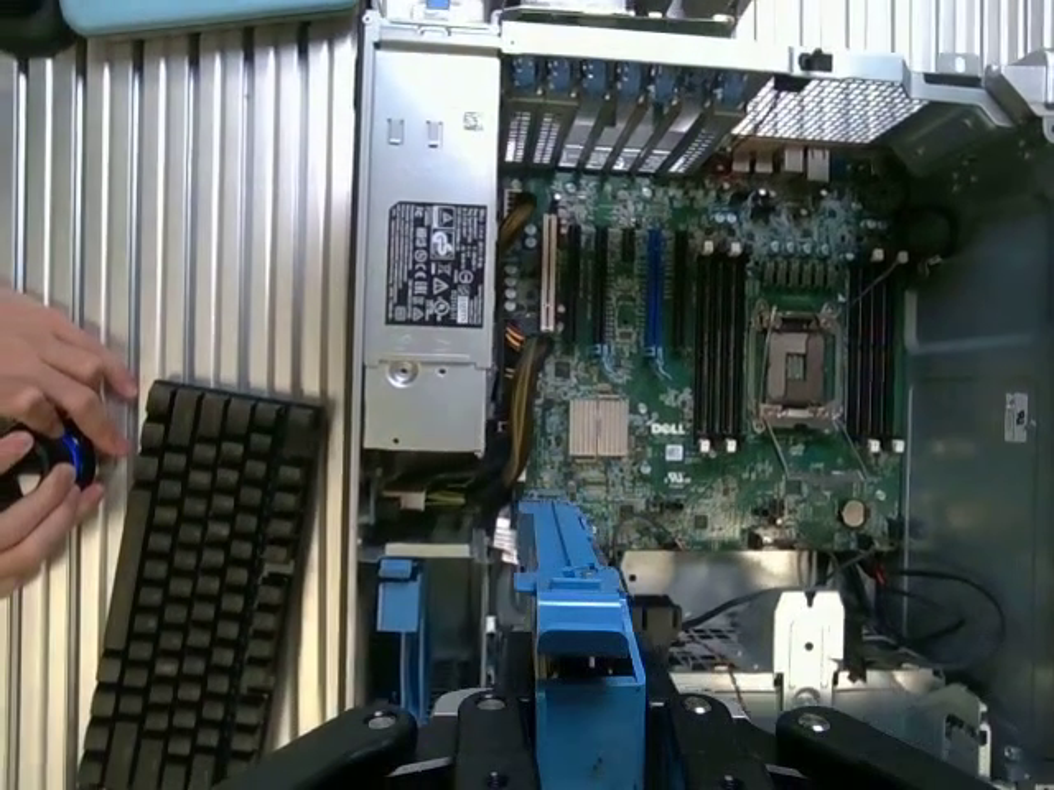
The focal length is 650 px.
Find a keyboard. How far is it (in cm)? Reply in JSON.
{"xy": [208, 575], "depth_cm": 45.4}
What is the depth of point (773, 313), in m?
0.500
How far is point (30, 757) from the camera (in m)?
0.478
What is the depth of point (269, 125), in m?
0.492
